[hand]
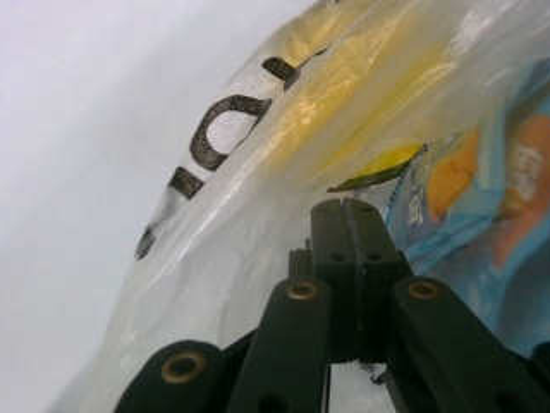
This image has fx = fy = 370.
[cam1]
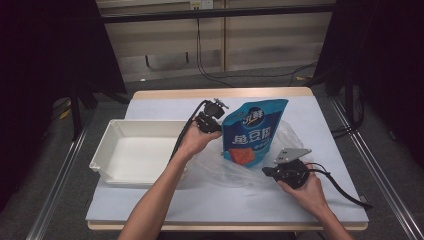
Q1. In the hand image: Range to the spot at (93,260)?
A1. About 188 mm.

